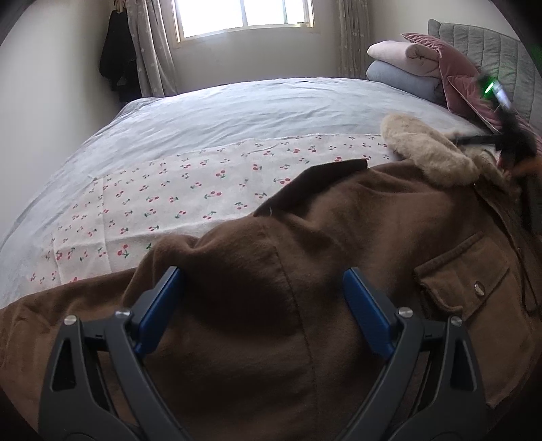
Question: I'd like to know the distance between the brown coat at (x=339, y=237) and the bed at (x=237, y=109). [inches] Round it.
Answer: 17

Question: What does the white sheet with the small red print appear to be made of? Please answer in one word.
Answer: Fabric

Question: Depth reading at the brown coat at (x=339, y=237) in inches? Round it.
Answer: 5

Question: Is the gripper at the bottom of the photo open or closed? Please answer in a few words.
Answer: The gripper is open.

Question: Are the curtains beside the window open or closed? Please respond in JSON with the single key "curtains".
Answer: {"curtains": "open"}

